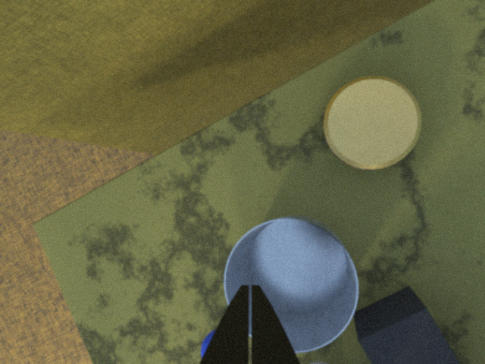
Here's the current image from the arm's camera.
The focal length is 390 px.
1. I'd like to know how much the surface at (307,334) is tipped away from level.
87°
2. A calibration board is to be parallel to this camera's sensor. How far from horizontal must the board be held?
12°
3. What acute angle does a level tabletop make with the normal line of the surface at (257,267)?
90°
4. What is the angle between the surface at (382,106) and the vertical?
90°
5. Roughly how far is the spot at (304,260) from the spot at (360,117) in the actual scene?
15.0 cm
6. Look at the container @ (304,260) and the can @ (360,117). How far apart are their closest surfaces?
6.0 cm
